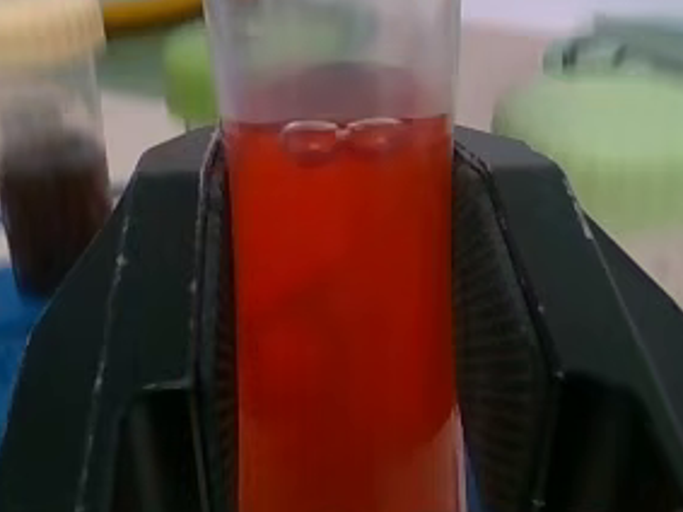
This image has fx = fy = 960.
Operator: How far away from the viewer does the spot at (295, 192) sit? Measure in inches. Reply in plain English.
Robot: Somewhere near 3.4 inches.
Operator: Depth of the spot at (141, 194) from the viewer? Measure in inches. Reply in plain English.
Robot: Depth: 3.3 inches.
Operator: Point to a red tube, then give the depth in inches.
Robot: (341, 276), 3.5 inches
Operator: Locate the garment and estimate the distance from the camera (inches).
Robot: I don't see the garment anywhere in the frame.
